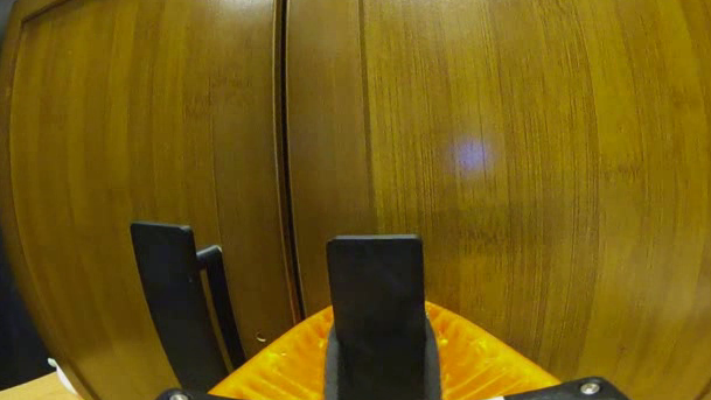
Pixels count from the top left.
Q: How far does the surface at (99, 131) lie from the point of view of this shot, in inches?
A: 7.2in.
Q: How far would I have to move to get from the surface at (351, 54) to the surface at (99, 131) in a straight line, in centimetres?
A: 15.9cm.
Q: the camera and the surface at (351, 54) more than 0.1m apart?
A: Yes.
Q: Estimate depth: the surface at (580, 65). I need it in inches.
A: 5.0in.
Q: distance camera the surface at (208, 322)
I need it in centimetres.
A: 13.9cm.
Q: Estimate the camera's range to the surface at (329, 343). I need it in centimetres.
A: 12.2cm.
